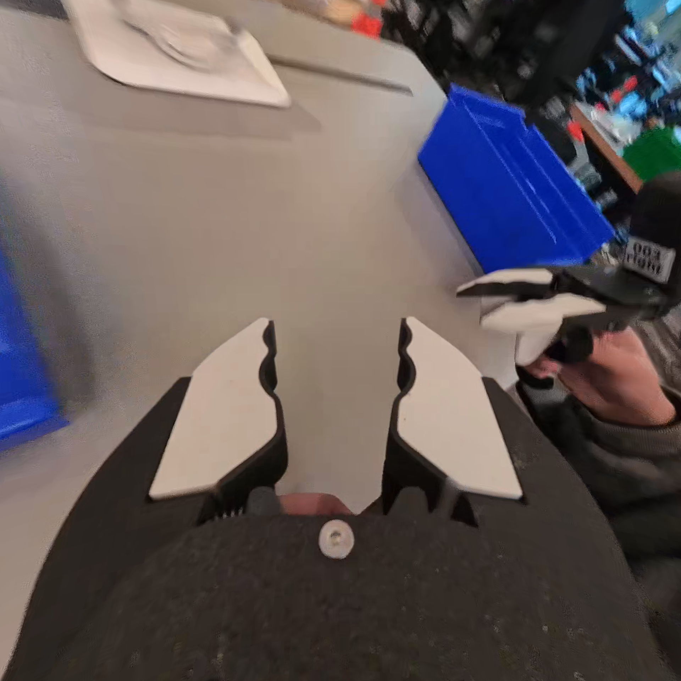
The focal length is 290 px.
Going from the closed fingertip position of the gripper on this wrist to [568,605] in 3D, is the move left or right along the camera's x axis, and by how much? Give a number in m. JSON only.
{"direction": "right", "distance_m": 0.036}

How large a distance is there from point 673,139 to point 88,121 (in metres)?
1.855

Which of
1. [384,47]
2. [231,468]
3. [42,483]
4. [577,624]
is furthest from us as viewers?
[384,47]

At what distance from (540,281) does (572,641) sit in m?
0.285

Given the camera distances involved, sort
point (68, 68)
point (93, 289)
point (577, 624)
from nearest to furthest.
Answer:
point (577, 624) < point (93, 289) < point (68, 68)

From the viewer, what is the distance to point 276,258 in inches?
11.70

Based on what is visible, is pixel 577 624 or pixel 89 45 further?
pixel 89 45

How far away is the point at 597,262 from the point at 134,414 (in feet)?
11.431

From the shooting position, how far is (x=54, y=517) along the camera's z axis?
0.163m

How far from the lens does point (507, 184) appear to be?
0.380 meters

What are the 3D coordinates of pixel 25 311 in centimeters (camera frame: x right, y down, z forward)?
(-21.4, -2.0, 19.4)

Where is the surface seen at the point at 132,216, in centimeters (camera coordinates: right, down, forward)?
(-18.3, -10.9, 25.2)

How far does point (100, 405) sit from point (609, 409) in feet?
1.426

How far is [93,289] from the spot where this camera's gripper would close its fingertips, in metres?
0.202

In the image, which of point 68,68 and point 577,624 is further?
point 68,68

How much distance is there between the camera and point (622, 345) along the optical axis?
9.98 inches

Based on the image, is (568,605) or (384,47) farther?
(384,47)

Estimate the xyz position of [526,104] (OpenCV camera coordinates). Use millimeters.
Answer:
(1114, -1418, 1714)

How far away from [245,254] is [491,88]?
14.486ft

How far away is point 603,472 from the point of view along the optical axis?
12.20 inches

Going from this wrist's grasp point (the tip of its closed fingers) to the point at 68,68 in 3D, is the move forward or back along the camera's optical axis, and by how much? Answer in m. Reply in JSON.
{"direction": "forward", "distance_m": 0.141}

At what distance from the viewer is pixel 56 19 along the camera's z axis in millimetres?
302

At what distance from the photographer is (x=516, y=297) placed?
278 mm

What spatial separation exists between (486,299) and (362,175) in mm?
254

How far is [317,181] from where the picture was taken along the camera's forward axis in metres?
0.371

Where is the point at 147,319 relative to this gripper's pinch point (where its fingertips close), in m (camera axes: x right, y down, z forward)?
(-0.150, -0.007, 0.081)

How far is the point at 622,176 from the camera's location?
1236 millimetres
